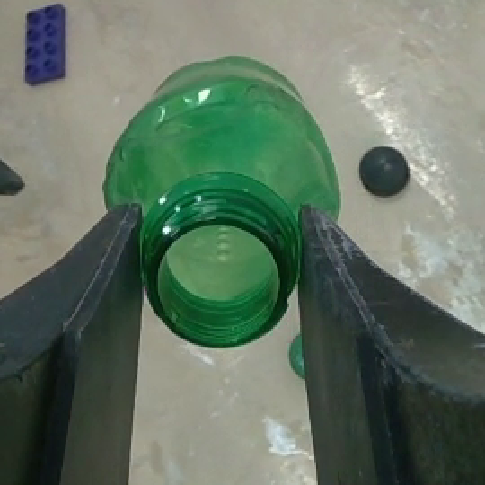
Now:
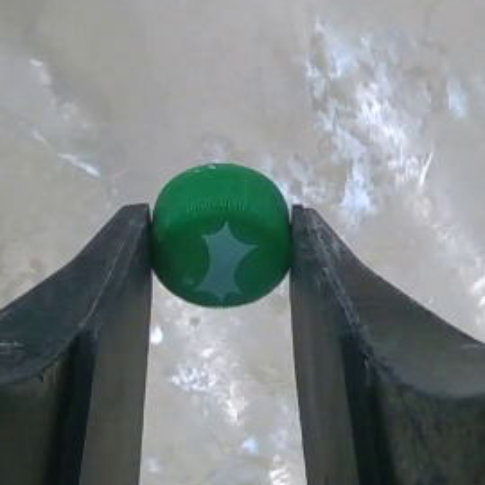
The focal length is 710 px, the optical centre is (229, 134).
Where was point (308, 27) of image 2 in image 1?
[399, 231]
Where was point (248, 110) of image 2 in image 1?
hidden
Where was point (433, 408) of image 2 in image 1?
on the gripper
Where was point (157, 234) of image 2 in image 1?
on the gripper
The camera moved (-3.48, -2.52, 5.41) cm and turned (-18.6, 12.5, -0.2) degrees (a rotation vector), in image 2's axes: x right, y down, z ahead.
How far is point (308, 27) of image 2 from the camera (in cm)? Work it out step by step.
Same point in image 1: (399, 231)
Lens distortion: small
With the camera's turn undone = (399, 231) rotated by (18.6, -12.5, 0.2) degrees = (240, -2)
Shift in x = 240 - 308 = -68 px
Pixels from centre = 240 - 229 = 11 px
Depth = (focal length * move right - pixels from centre * move ahead) / shift = (710 * (-3.48) - 11 * 5.41) / (-68) = (-2470.8 - 59.51) / (-68) = -2530.31 / (-68) = 37.2 cm
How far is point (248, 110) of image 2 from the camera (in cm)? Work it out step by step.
Same point in image 1: hidden, so can't triangulate
Depth ~ 38.1 cm
